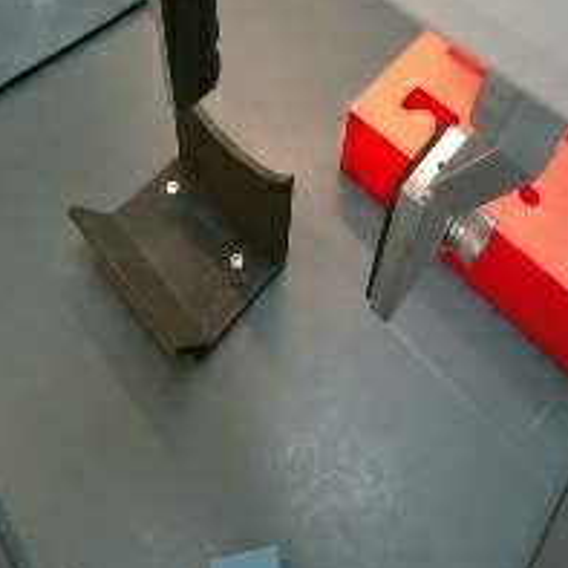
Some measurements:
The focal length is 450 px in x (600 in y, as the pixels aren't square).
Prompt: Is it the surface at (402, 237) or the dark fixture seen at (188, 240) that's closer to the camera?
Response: It looks like the surface at (402, 237) is nearer.

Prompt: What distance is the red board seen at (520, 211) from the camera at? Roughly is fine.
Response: I'd say 31 centimeters.

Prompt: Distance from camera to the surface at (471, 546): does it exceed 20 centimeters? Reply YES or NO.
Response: YES

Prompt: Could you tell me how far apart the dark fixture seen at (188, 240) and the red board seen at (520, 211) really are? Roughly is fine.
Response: Around 24 centimeters.

